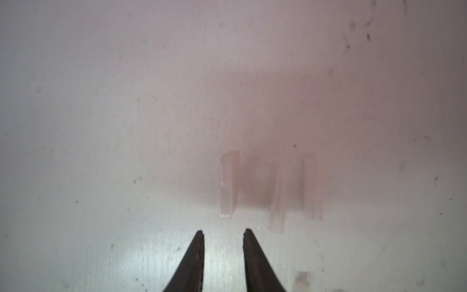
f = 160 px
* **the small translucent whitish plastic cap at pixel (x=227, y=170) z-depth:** 0.13 m
